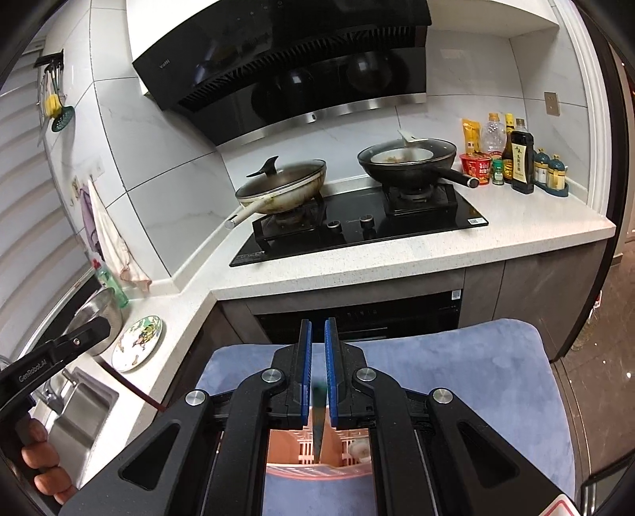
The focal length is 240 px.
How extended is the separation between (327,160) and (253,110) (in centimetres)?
37.4

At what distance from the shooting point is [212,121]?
775 millimetres

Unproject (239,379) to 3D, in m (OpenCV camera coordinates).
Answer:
(-0.160, 0.225, 0.439)

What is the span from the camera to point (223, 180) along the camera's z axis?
39.44 inches

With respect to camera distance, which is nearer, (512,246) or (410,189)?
(512,246)

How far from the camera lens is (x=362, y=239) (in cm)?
63.6

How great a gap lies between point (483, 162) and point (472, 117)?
25.3cm

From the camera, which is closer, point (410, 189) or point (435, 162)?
point (435, 162)

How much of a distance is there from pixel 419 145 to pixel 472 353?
63.7cm

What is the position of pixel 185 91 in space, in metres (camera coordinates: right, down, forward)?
(-0.431, -0.566, 0.554)

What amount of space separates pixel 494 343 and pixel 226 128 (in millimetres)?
1087

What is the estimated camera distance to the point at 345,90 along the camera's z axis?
704 millimetres

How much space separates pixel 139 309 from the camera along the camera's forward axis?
67.3 centimetres

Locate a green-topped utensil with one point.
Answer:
(318, 421)

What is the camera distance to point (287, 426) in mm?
64

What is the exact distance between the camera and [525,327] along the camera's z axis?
0.330 metres

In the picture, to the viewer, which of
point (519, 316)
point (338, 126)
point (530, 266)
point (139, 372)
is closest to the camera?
point (139, 372)

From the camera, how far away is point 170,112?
65.9cm
